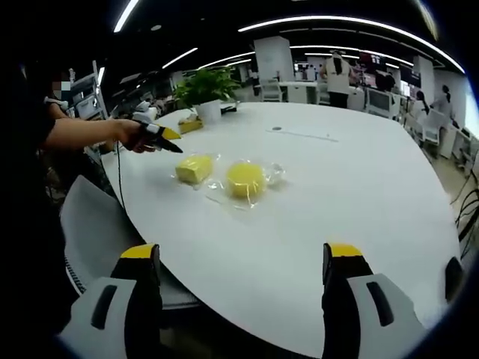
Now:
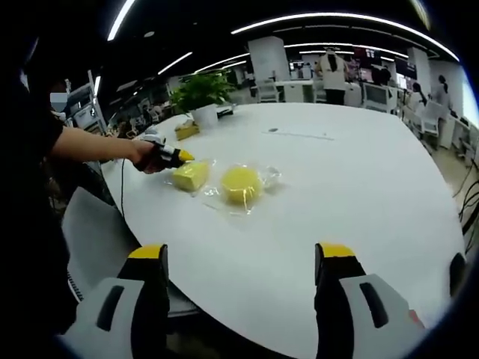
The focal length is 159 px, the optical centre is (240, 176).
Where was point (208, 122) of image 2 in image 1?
[211, 117]
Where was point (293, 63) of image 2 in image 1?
[297, 64]
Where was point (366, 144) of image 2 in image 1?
[368, 148]
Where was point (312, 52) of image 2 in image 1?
[318, 55]
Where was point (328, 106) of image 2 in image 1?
[331, 109]
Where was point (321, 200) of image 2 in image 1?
[324, 198]
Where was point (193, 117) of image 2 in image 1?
[197, 111]
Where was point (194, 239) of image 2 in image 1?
[196, 232]
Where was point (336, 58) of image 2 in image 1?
[341, 62]
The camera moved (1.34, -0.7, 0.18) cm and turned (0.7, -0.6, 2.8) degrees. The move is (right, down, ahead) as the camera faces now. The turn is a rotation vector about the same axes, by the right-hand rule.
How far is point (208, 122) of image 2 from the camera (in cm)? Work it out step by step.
Same point in image 1: (211, 117)
Lens distortion: small
Corrected for the turn = (211, 117) rotated by (-0.7, 0.6, -2.8) degrees = (210, 121)
Parallax in x = 210 - 208 = 2 px, too small to triangulate
Depth ≈ 83.6 cm
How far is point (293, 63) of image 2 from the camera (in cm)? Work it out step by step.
Same point in image 1: (297, 64)
Lens distortion: too large to triangulate
Depth ≈ 435.1 cm
